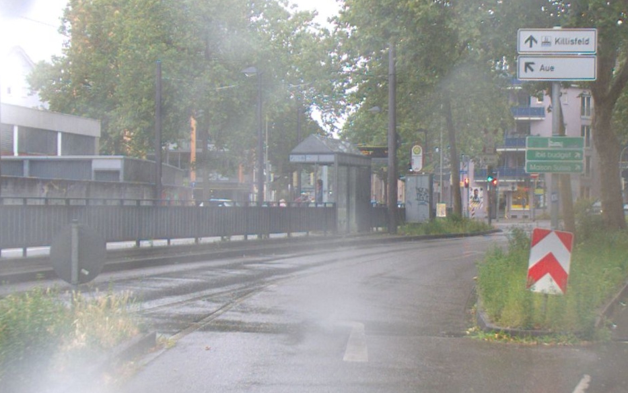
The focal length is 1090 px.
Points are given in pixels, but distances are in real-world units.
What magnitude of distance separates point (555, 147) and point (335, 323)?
667cm

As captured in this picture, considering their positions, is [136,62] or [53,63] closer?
[136,62]

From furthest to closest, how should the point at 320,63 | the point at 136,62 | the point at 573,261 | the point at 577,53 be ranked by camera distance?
the point at 136,62, the point at 320,63, the point at 577,53, the point at 573,261

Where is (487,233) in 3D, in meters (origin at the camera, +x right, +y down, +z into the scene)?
(2.18, 0.44, 13.56)

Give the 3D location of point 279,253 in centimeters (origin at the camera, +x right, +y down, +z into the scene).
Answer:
(-91, 146, 2935)

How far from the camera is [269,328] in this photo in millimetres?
13397

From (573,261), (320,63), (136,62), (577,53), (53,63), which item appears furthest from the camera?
(53,63)

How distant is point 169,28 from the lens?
7029 centimetres

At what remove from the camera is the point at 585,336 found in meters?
13.0

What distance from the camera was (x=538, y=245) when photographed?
44.1 feet

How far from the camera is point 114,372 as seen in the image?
931 centimetres

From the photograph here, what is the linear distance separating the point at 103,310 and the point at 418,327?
14.5 ft

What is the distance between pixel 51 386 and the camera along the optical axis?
753 cm

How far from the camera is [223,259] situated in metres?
26.1

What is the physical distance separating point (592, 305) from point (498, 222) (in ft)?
4.98

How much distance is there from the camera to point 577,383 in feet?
43.2

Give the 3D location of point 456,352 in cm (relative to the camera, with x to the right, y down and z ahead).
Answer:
(178, 186, 1345)

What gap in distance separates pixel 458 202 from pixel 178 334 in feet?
12.4

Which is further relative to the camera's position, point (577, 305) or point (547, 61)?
point (547, 61)

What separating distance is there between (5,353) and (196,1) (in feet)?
182

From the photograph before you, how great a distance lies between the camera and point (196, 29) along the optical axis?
63962 mm

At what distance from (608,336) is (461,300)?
6.06ft

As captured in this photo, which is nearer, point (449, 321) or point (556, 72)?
point (449, 321)
